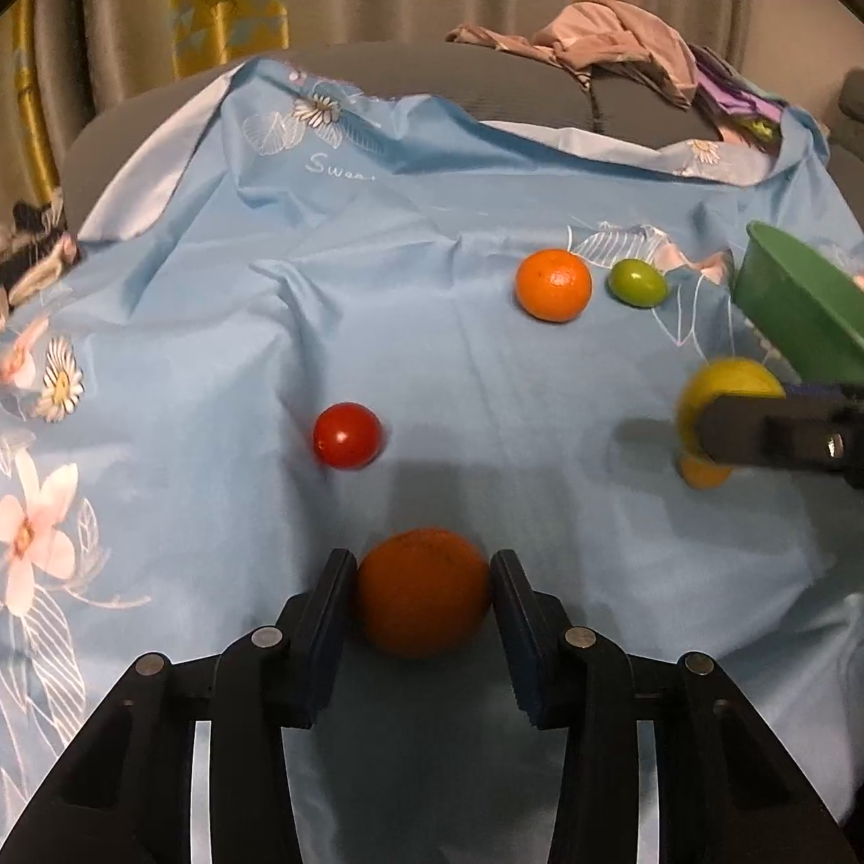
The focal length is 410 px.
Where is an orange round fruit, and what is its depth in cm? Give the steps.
Position in the image: (423, 586)
Edges: (355, 593), (489, 593)
Span in the image = 489 − 355 = 134 px
True span ≈ 3.6 cm
Distance = focal length × true span ÷ span in the image = 410 × 3.6 ÷ 134 = 11.0 cm
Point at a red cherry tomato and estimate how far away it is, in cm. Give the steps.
Position in the image: (349, 436)
Edges: (313, 435), (383, 435)
Span in the image = 383 − 313 = 70 px
True span ≈ 2.8 cm
Distance = focal length × true span ÷ span in the image = 410 × 2.8 ÷ 70 = 16.4 cm
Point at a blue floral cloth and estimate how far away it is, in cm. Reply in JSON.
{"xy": [142, 496], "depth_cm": 15.7}
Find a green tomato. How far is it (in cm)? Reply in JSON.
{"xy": [633, 280], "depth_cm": 23.1}
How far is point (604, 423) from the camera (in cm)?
18.6
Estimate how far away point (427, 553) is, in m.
0.11
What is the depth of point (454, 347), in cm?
21.5
